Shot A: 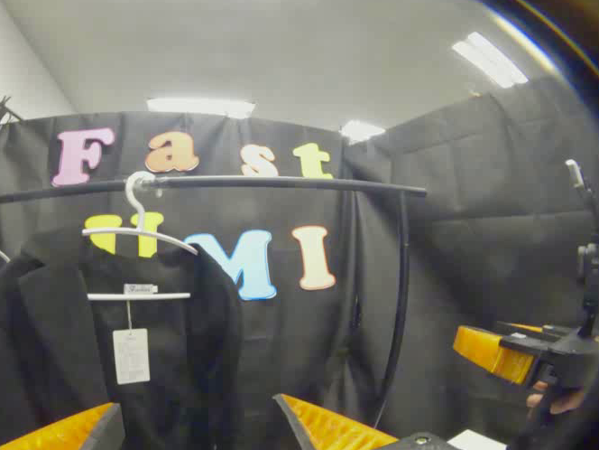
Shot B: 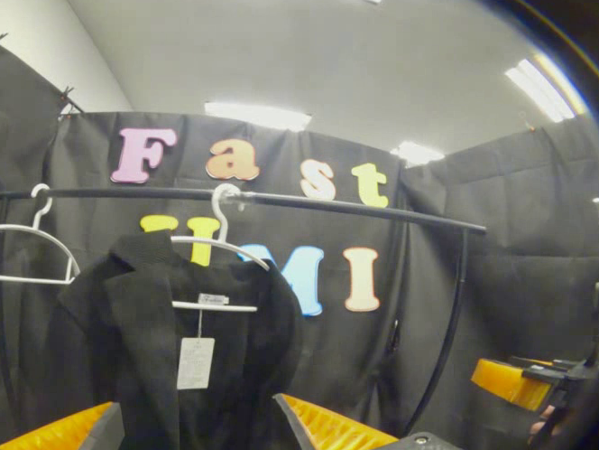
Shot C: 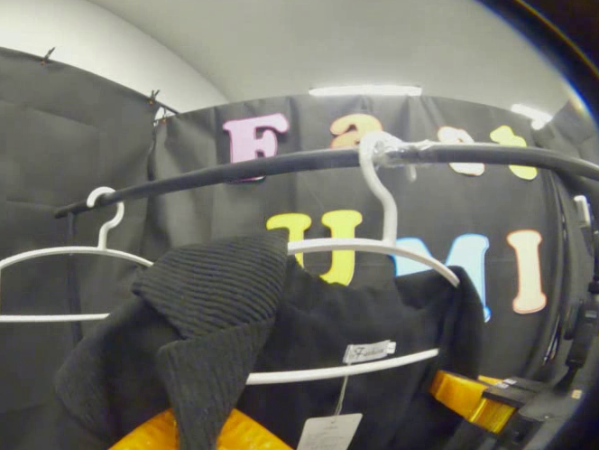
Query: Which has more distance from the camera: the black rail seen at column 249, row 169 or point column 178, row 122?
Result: That would be point column 178, row 122.
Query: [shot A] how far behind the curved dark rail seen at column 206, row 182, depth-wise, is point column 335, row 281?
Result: It's 87.0 centimeters deeper.
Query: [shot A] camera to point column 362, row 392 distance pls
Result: Around 109.8 centimeters.
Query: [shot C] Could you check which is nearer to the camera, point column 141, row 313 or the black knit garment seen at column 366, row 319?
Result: Point column 141, row 313 is in front.
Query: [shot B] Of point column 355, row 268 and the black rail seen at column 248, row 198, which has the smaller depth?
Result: The nearer one is the black rail seen at column 248, row 198.
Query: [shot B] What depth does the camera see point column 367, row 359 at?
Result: Looks like 119.1 centimeters.
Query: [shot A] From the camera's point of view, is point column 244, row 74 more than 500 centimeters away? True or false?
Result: False.
